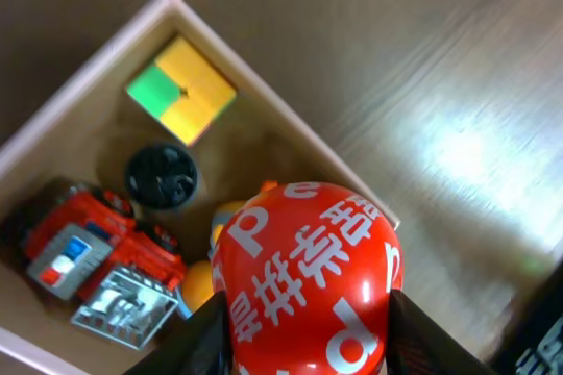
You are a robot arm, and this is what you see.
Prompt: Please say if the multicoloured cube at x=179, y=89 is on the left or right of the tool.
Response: left

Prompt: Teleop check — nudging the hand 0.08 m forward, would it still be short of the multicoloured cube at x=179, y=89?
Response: yes

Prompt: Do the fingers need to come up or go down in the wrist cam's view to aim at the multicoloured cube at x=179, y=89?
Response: up

